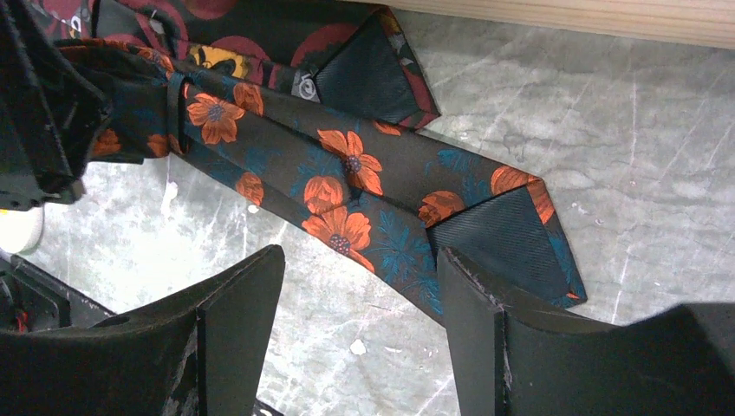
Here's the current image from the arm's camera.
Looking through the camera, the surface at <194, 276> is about 27.3 centimeters away.
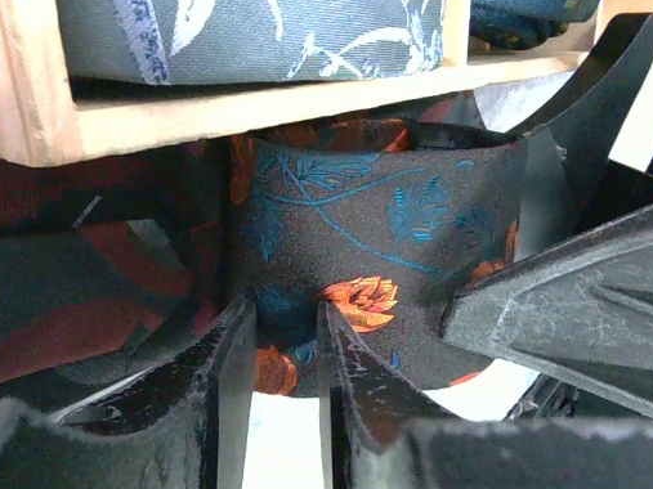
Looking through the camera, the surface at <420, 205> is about 13.5 centimeters away.
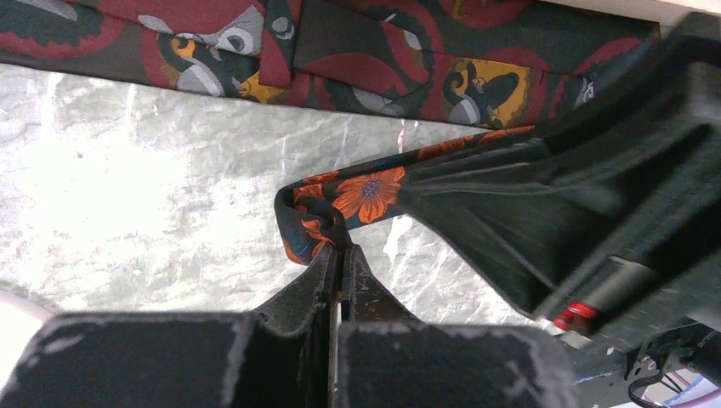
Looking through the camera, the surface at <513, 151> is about 14.2 centimeters away.
